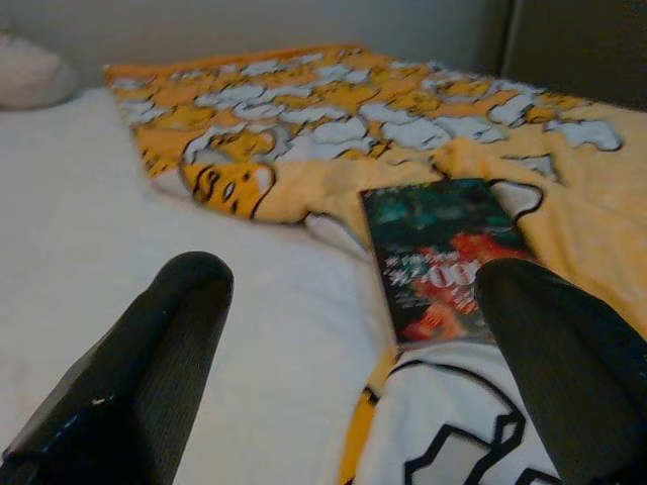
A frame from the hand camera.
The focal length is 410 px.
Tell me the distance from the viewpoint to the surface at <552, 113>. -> Approximately 26.8 inches.
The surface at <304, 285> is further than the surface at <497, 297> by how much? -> Approximately 11.1 inches.
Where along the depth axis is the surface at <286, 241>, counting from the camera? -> Approximately 17.1 inches.
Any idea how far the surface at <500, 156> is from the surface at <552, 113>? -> Approximately 8.0 inches.
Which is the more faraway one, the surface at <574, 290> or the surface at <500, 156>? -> The surface at <500, 156>.
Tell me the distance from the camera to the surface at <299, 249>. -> Approximately 16.6 inches.
